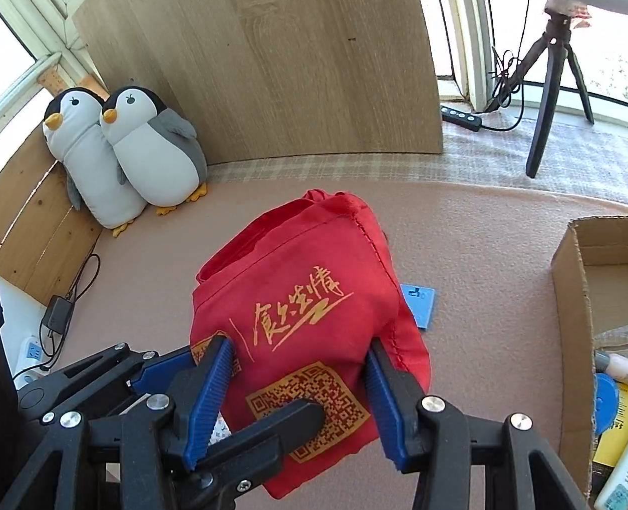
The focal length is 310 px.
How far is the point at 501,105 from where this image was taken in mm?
337

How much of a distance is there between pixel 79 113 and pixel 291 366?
55.4 centimetres

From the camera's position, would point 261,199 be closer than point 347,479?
No

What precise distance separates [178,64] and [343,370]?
0.466 m

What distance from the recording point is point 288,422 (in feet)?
0.280

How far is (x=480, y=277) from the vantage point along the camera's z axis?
0.248 m

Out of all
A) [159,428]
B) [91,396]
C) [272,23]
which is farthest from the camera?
[272,23]

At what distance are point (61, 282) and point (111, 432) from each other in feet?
2.000

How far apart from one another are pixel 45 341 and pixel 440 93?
826 mm

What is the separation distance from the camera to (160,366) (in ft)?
0.391

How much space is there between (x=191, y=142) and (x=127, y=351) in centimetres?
37.5

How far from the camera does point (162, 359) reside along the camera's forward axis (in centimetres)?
12.2

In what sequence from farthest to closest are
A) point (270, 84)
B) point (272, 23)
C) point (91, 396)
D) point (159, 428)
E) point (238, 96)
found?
point (238, 96) > point (270, 84) > point (272, 23) > point (91, 396) > point (159, 428)

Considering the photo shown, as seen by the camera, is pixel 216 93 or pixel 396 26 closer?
pixel 396 26

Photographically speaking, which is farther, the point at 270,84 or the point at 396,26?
the point at 270,84

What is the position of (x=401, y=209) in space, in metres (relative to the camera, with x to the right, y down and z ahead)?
(0.093, -0.048, 0.318)

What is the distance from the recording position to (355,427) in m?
0.100

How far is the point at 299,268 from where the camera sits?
10.9 centimetres

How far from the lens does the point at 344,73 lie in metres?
0.312

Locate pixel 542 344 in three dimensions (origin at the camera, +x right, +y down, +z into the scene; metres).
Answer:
(0.190, 0.071, 0.196)

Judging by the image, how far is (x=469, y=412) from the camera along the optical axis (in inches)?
7.59

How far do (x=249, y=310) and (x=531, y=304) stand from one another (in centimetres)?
23.9

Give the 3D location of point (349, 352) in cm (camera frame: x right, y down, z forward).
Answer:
(1.2, 3.1, 9.6)
